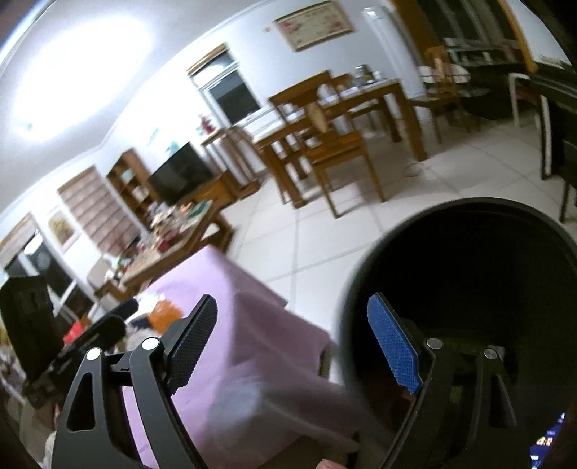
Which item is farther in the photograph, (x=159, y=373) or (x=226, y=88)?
(x=226, y=88)

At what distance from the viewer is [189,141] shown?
3.261 metres

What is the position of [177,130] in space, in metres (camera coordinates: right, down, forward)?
(-2.109, -2.105, 3.456)

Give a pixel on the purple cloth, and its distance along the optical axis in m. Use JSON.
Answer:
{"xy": [234, 325], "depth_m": 0.303}

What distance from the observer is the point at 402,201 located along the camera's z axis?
1.564 metres

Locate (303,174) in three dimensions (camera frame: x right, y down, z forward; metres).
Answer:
(0.184, -0.909, 2.892)

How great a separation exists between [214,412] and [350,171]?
100.97 inches

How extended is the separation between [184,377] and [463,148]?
2.580m

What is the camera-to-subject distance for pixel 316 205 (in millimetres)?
2211

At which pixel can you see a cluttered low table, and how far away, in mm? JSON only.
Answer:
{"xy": [173, 235], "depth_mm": 2107}

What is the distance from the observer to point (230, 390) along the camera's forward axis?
0.221 metres

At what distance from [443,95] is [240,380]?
10.022 ft

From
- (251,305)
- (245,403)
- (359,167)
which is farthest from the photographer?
(359,167)

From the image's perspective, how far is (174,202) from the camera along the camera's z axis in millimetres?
3979

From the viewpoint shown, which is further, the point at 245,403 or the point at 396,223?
the point at 396,223

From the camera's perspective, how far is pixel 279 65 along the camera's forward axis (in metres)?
2.827

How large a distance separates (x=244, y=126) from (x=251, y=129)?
0.144 meters

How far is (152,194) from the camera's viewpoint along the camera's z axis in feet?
12.866

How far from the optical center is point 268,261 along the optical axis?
1904 mm
